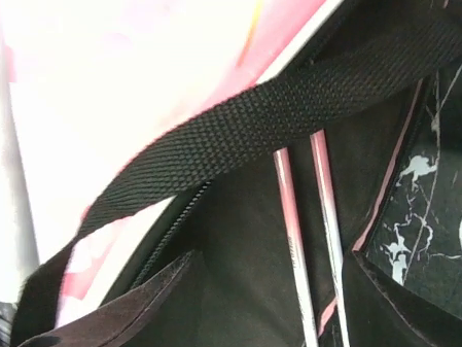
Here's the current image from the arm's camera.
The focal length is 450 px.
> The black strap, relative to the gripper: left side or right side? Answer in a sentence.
The lateral correction needed for the black strap is to the right.
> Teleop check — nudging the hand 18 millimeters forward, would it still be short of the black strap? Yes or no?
Yes
